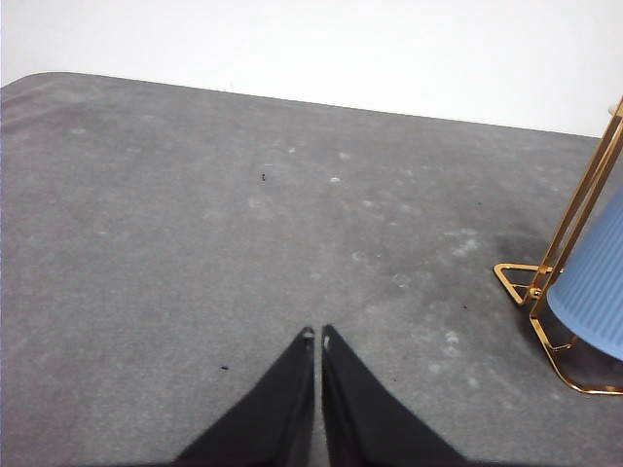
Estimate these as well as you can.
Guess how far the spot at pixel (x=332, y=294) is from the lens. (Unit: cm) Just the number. 32.2
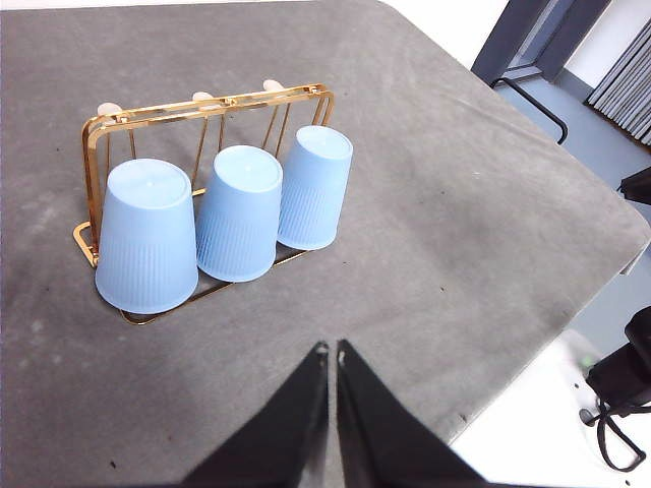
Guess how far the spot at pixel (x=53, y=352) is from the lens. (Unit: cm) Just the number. 38.7
